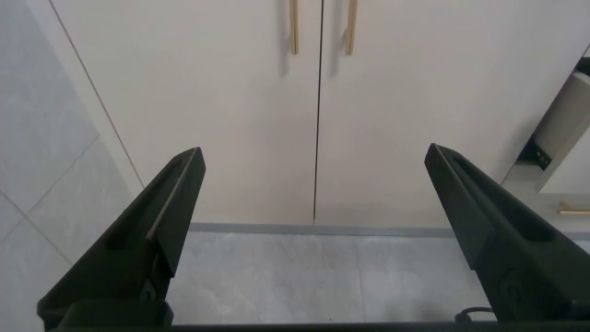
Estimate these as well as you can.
[request] Guess how far the cupboard doors @ column 416, row 92 is from the lens.
Options: 19.5 in | 37.5 in
[reply] 19.5 in
[request] Point column 410, row 86 closer than 11 in to the lens?
Options: Yes | No
[reply] No
[request] Point column 537, row 31 is less than 10 in from camera, true?
Options: Yes | No
[reply] No
